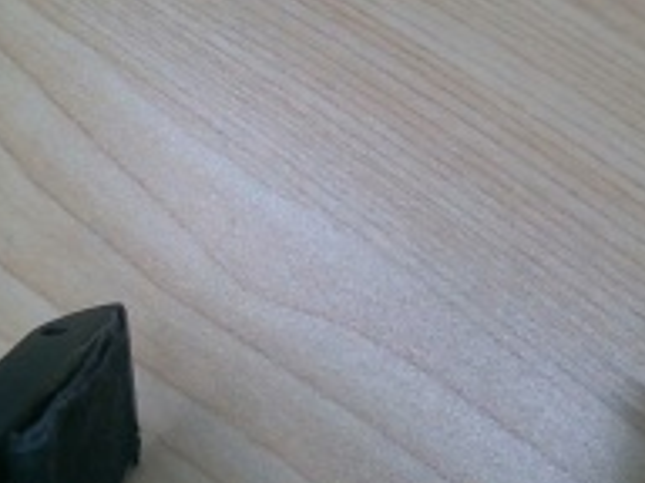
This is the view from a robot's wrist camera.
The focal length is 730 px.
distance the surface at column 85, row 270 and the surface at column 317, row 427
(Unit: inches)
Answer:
It comes to 1.8in.
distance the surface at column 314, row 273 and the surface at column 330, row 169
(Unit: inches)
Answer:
It comes to 0.8in.
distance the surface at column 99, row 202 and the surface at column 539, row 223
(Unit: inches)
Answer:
It comes to 2.9in.
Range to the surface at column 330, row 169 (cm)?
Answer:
The depth is 12.9cm.
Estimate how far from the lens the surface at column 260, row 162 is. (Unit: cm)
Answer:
The camera is 13.0cm from the surface at column 260, row 162.
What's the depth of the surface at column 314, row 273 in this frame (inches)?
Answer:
4.6in, roughly.
